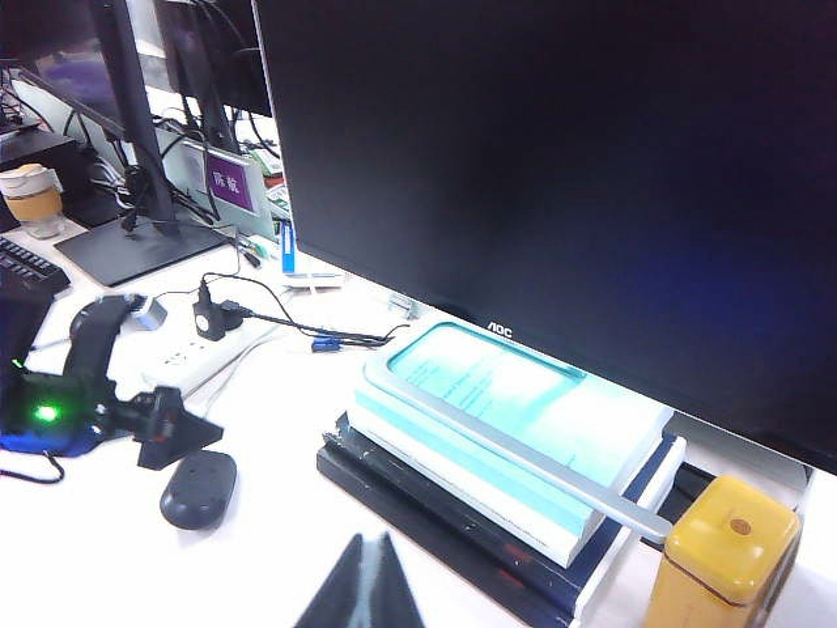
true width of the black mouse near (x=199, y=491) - 63 millimetres
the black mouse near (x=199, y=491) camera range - 575 millimetres
